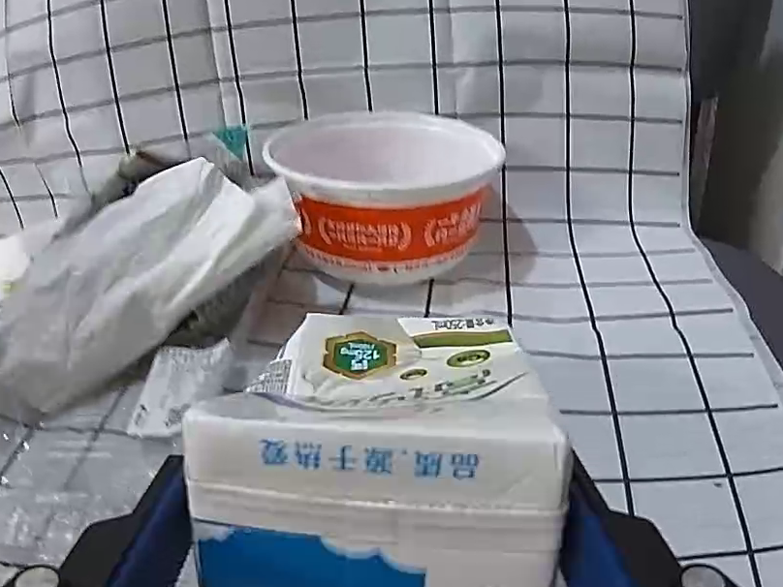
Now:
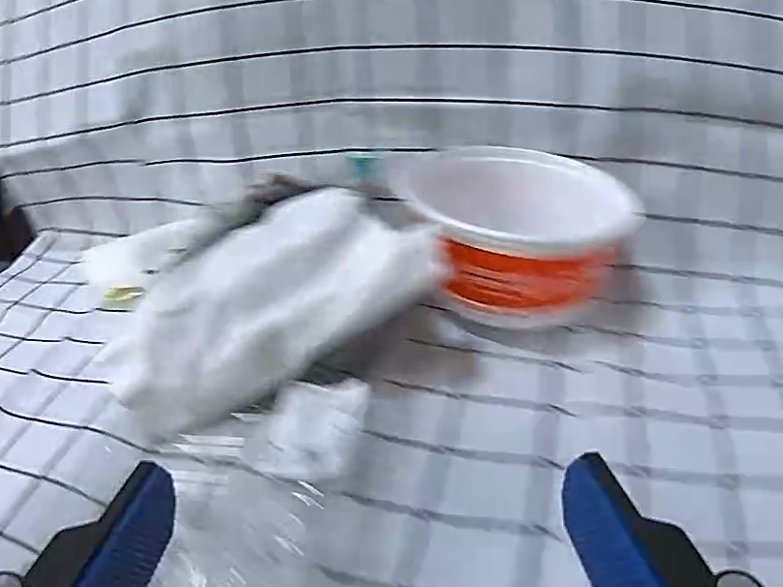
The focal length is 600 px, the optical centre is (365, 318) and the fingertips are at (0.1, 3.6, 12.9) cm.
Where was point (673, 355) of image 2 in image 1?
[556, 298]
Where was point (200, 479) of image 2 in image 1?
[75, 447]
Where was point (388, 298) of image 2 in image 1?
[240, 254]
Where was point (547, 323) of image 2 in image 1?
[419, 275]
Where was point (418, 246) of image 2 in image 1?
[271, 203]
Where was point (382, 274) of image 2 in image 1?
[237, 233]
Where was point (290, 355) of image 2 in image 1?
[156, 320]
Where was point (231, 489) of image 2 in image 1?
[103, 453]
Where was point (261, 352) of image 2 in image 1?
[126, 319]
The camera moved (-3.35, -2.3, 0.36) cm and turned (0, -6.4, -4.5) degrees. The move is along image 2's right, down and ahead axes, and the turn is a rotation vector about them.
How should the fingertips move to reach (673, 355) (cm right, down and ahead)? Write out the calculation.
In image 1: (556, 298)
Lens distortion: too large to triangulate
Depth by eye ≈ 31.9 cm
Right of the camera ≈ 18.1 cm
Down from the camera ≈ 2.2 cm
Offset = (right, down, depth) - fingertips = (18.1, 2.2, 31.9) - (0.1, 3.6, 12.9) = (18.0, -1.4, 19.0) cm
If I closed now, would that point be between the fingertips? no
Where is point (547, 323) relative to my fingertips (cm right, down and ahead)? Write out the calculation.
In image 1: (419, 275)
Lens distortion: too large to triangulate
Depth by eye ≈ 33.4 cm
Right of the camera ≈ 10.4 cm
Down from the camera ≈ 0.3 cm
Offset = (right, down, depth) - fingertips = (10.4, 0.3, 33.4) - (0.1, 3.6, 12.9) = (10.3, -3.3, 20.5) cm
If I closed now, would that point be between the fingertips? no
